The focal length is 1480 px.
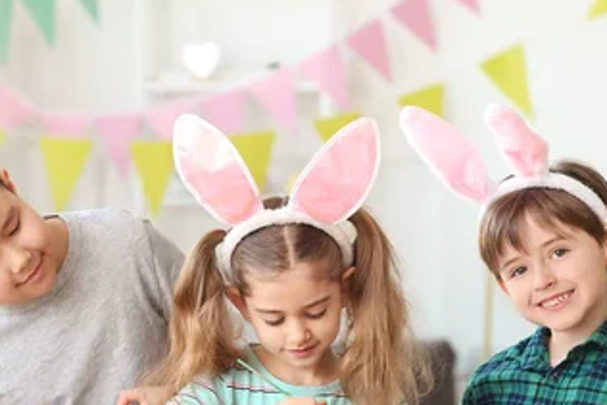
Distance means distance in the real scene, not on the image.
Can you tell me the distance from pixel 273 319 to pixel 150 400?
0.24 metres

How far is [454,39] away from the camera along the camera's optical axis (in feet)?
17.9

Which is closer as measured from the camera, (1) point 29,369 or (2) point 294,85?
(1) point 29,369

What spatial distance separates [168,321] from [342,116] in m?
2.66

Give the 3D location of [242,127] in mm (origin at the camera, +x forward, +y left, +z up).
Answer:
(5444, 222, 274)

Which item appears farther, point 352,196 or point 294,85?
point 294,85

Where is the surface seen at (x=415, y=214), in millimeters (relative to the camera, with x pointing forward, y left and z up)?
(5503, -417, -43)

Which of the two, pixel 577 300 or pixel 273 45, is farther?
pixel 273 45

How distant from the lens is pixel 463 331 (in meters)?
5.53

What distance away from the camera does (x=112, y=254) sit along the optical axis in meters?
2.16

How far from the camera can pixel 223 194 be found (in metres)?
1.77

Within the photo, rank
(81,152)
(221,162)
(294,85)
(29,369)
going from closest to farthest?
(221,162) < (29,369) < (81,152) < (294,85)

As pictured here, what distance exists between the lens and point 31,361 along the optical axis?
210 centimetres

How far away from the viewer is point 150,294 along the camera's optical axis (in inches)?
86.2

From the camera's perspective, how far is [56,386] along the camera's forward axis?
211 centimetres

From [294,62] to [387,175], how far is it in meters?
0.54

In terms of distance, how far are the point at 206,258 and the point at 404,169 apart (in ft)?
11.9

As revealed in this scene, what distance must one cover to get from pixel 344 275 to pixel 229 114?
3.34 meters

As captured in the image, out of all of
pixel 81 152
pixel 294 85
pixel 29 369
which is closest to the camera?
pixel 29 369

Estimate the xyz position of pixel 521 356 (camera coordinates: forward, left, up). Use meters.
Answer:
(1.99, -0.29, -0.21)

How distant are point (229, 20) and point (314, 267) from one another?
12.6ft

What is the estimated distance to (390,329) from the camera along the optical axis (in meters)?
1.89

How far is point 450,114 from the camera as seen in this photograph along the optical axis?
216 inches
